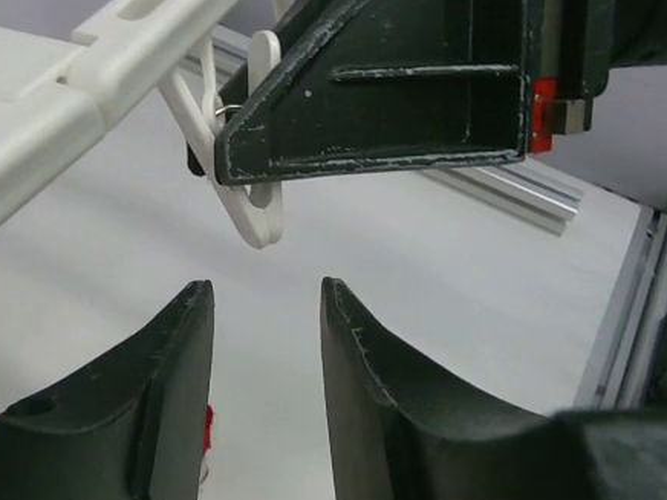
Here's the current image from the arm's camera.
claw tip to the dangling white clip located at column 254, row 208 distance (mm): 22
